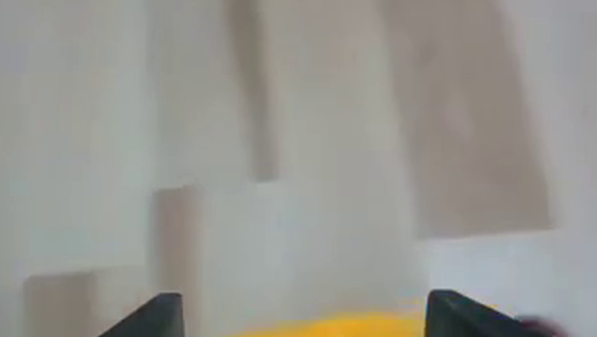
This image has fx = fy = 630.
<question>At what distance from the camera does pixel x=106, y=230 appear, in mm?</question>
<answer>Around 202 millimetres.</answer>
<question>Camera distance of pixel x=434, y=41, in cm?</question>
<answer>Around 23.6 centimetres.</answer>
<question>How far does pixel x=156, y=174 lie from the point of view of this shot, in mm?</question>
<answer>Around 210 millimetres.</answer>
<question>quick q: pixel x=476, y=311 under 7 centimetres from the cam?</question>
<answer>No.</answer>
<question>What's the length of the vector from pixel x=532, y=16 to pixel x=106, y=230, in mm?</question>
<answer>Around 173 millimetres.</answer>
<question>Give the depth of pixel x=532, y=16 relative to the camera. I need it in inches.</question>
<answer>Around 9.5 inches.</answer>
